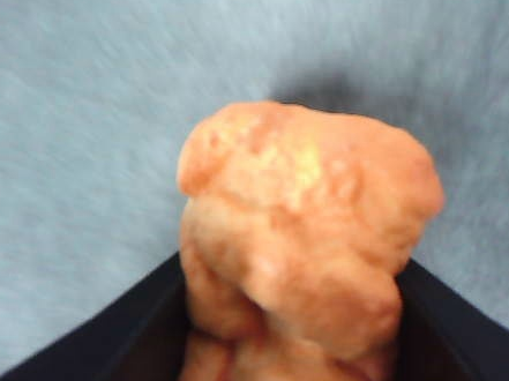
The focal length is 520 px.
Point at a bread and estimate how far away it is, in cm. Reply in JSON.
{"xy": [306, 225], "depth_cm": 8.7}
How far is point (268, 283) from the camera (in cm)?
8.2
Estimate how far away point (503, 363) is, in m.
0.07
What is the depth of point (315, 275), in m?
0.08
